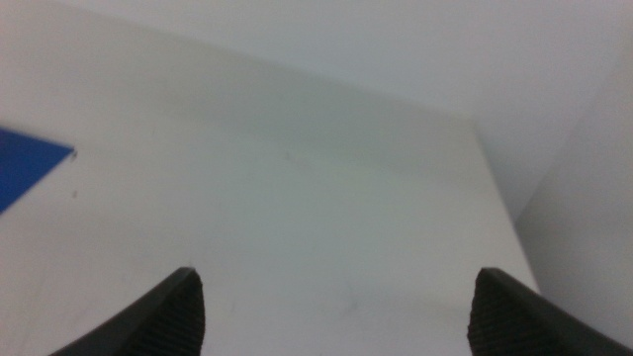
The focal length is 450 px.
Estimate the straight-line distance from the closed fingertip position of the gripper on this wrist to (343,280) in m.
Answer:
0.21

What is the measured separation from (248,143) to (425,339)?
24.7cm

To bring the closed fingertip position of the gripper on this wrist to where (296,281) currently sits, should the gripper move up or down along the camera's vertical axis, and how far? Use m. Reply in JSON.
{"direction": "down", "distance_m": 0.041}

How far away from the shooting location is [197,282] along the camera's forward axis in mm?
107

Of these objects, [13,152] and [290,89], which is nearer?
[13,152]

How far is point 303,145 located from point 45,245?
9.96 inches

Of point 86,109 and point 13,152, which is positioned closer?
point 13,152

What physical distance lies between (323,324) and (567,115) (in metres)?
0.52

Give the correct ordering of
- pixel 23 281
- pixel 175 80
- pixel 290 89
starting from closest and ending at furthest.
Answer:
pixel 23 281 < pixel 175 80 < pixel 290 89

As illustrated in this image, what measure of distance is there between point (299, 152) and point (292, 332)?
0.21 m

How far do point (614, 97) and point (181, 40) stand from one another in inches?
22.74

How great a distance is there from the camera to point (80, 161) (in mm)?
361

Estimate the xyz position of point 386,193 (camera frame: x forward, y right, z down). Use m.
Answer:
(0.434, 0.067, 0.016)

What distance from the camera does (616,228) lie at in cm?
52.0

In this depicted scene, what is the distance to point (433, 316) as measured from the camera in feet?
1.05

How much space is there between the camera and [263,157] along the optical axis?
43.3 cm

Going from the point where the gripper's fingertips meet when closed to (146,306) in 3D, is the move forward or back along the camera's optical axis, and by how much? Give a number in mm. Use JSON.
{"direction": "back", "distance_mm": 28}

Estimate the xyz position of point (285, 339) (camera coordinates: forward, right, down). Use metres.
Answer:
(0.274, -0.019, 0.099)

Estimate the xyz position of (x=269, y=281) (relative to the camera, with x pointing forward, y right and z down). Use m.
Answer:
(0.308, -0.032, 0.072)

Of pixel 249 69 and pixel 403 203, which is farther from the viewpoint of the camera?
pixel 249 69

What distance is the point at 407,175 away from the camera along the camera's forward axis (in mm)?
471

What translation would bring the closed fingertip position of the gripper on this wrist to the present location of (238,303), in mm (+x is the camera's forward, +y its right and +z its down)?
(169, -56, 49)

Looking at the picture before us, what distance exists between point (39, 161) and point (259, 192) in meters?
0.17

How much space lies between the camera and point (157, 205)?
1.124 ft

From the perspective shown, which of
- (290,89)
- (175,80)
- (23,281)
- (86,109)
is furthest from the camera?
(290,89)

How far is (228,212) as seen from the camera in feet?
1.17

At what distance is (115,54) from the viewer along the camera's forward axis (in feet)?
1.74
